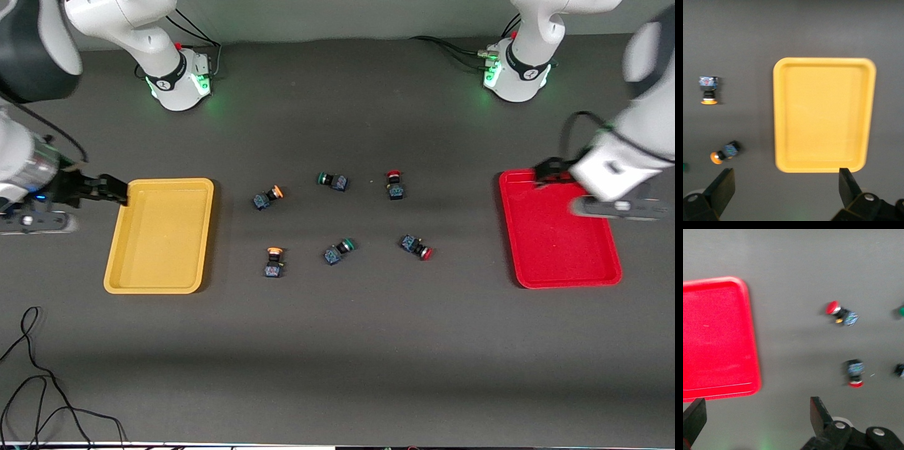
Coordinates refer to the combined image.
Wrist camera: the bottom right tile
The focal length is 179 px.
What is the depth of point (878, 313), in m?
0.493
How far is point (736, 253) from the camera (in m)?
0.436
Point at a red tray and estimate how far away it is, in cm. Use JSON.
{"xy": [699, 336], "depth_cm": 49.3}
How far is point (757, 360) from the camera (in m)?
0.521
